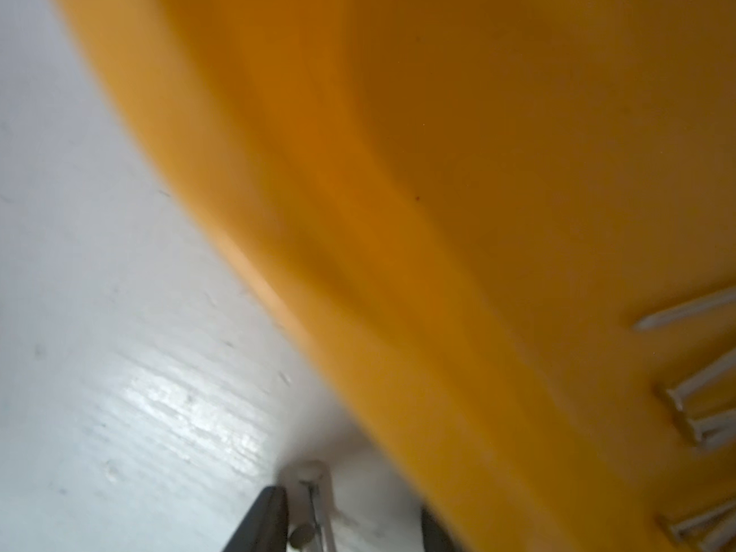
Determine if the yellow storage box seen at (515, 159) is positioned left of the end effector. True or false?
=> False
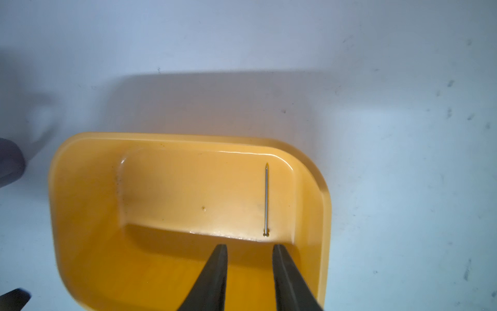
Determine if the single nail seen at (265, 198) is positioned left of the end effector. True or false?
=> False
